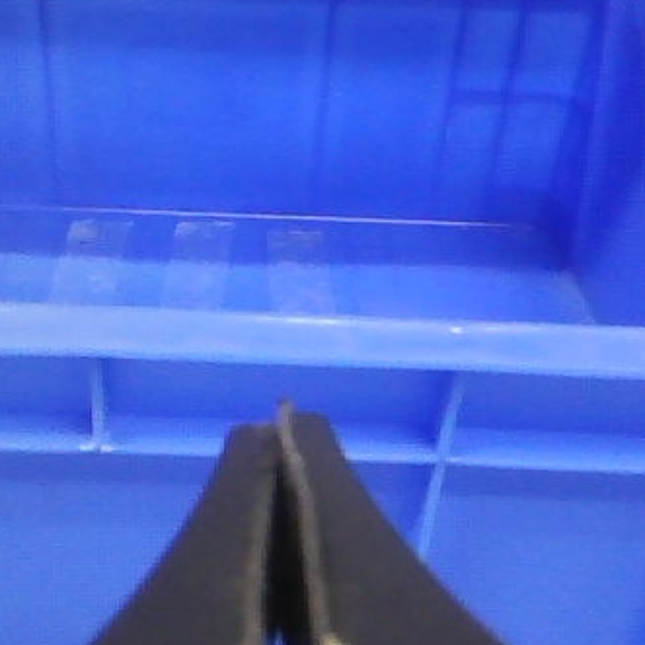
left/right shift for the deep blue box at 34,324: left by 4 cm
